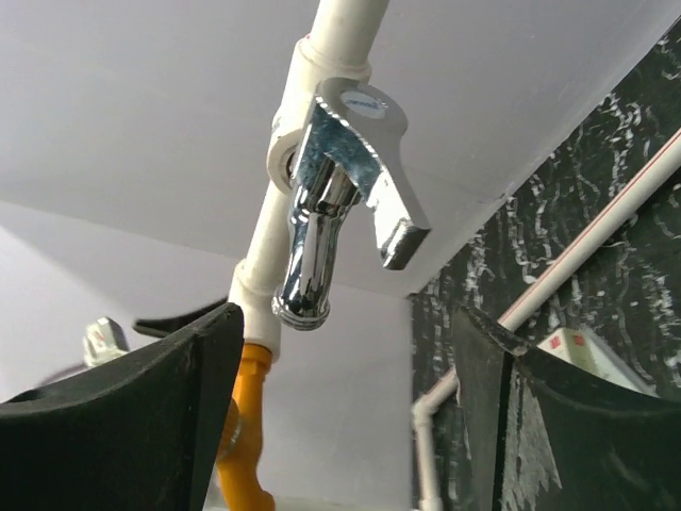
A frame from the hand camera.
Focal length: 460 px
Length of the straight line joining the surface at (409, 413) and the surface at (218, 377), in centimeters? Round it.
~88 centimeters
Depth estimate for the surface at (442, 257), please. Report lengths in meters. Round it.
~0.92 meters
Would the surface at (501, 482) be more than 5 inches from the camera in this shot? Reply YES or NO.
NO
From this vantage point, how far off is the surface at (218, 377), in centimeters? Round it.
~13 centimeters
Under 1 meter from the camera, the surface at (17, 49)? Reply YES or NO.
YES
